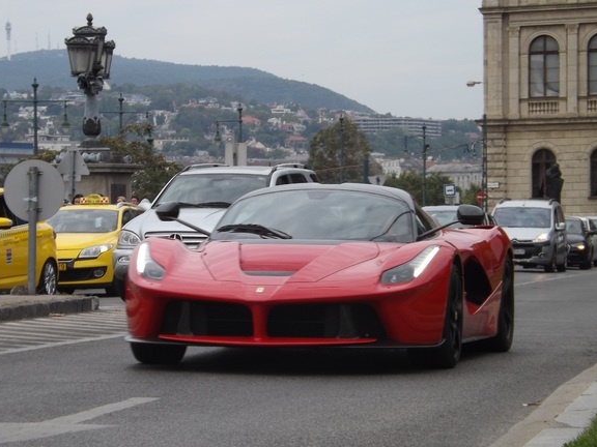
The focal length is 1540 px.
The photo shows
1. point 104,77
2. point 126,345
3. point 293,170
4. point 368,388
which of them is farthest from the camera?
point 104,77

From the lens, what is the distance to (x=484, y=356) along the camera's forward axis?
446 inches

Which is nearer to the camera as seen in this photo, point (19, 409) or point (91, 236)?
point (19, 409)

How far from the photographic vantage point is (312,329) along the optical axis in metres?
9.34

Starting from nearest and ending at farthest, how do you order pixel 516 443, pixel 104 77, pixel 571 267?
pixel 516 443
pixel 104 77
pixel 571 267

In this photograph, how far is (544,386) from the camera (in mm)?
9282

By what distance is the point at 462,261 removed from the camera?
10436 mm

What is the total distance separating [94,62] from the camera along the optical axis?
3535cm

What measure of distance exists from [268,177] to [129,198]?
659 inches

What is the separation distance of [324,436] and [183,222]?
456 cm

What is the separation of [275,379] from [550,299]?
13892 millimetres

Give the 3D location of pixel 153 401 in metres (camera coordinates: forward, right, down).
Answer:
(8.00, -0.75, 0.93)

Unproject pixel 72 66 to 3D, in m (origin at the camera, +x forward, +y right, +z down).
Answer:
(35.38, -5.22, -3.62)

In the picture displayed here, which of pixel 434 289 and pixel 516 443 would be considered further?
pixel 434 289

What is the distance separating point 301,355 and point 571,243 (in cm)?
3514

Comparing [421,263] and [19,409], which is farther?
[421,263]

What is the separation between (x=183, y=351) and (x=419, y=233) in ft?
6.01

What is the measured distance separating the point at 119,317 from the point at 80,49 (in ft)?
61.7

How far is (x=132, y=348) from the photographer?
9963 millimetres

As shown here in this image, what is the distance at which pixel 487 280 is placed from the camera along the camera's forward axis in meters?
11.2

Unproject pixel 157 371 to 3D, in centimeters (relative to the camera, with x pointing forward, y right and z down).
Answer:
(964, -89, 93)

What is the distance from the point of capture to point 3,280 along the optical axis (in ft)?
68.1

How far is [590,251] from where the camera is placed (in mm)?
45422
